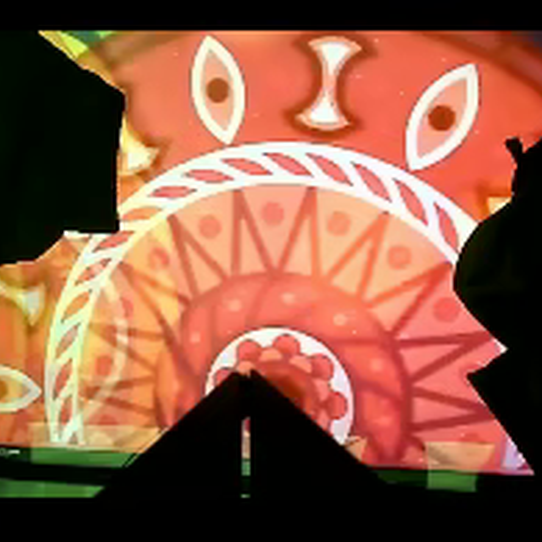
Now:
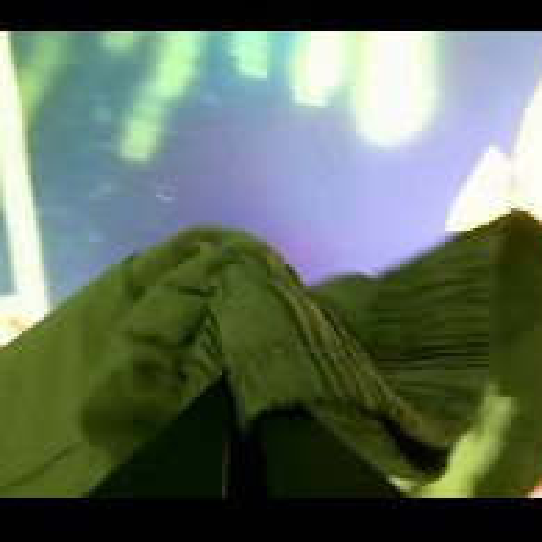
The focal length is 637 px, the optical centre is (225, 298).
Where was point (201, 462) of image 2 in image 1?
on the gripper
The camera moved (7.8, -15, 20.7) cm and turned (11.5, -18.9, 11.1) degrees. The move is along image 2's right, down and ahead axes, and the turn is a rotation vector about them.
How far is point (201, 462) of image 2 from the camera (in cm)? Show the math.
In image 1: it moves with the camera, so can't triangulate
Depth by eye ≈ 13.6 cm
